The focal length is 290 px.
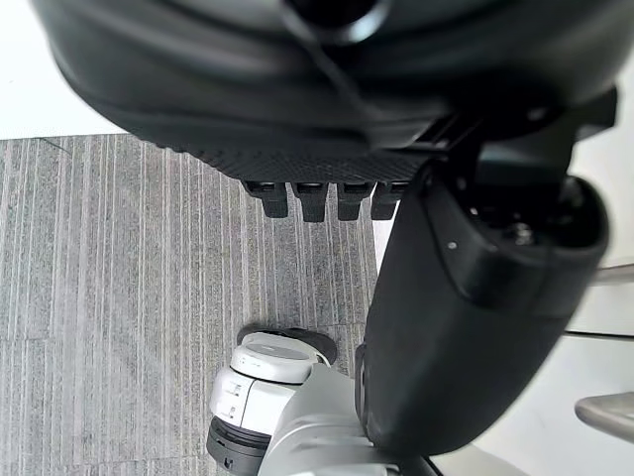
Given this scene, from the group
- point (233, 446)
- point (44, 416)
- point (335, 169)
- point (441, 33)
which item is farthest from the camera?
point (44, 416)

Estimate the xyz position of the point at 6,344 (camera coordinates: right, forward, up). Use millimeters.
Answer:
(-658, 586, -185)

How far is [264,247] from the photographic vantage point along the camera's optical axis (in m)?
0.642

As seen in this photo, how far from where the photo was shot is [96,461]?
0.571m

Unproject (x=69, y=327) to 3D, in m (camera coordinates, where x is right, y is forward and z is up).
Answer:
(-0.527, 0.595, -0.150)

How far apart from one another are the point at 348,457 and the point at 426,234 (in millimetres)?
91

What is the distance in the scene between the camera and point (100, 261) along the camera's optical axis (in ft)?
2.013

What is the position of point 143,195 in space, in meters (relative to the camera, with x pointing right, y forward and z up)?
(-0.405, 0.639, 0.124)

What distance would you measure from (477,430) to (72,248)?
31.13 inches

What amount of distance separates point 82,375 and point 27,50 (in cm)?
57.8

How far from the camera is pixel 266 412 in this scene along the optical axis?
0.255 metres

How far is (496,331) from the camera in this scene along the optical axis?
5.2 cm

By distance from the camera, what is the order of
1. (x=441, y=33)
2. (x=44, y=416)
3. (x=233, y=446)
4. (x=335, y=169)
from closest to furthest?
(x=441, y=33) → (x=335, y=169) → (x=233, y=446) → (x=44, y=416)

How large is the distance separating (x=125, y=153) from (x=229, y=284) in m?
0.370

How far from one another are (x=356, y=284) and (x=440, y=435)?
1.879ft

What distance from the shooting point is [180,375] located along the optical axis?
59.4cm

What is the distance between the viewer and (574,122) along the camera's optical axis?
0.050 metres

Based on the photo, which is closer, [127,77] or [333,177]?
[127,77]

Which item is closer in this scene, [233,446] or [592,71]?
[592,71]

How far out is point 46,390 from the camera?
58.1 cm

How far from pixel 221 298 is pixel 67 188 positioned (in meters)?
0.406

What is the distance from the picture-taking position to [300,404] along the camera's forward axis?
16.4 centimetres

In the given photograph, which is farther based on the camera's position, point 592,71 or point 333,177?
point 333,177
